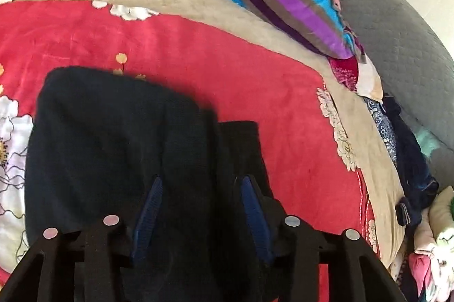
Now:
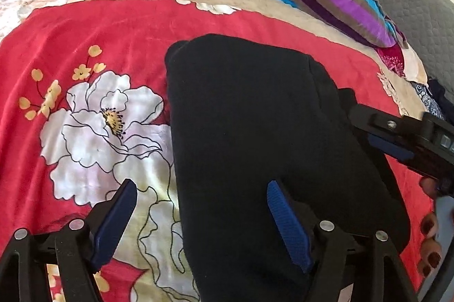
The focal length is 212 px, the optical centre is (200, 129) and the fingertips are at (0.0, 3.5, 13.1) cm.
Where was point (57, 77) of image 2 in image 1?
out of view
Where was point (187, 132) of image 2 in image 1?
[30, 177]
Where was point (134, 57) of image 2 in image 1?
[27, 80]
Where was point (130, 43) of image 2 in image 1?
[27, 63]
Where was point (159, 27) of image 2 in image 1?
[60, 41]
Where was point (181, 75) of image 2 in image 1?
[40, 115]
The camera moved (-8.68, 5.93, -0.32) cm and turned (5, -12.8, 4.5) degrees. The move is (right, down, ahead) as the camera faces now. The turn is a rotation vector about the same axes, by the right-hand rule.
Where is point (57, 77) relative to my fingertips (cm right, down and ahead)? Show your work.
Same point in image 1: out of view, so can't triangulate
Depth by eye ≈ 19.4 cm
Right of the camera ≈ -16.3 cm
Down from the camera ≈ -6.0 cm
Offset = (right, down, depth) − fingertips = (-16.3, -6.0, 19.4) − (0.0, 3.5, 13.1) = (-16.3, -9.5, 6.3) cm
Between the fingers? no
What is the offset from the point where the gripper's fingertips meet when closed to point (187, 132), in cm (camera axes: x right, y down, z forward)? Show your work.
Same point in image 1: (30, 177)
Lens distortion: too large to triangulate
Depth by eye ≈ 14.7 cm
Right of the camera = (x − centre x) × depth / focal length = (187 − 200) × 14.7 / 212 = -0.9 cm
Down from the camera = (y − centre y) × depth / focal length = (132 − 129) × 14.7 / 212 = 0.2 cm
Offset = (right, down, depth) − fingertips = (-0.9, 0.2, 14.7) − (0.0, 3.5, 13.1) = (-0.9, -3.3, 1.6) cm
Between the fingers? no
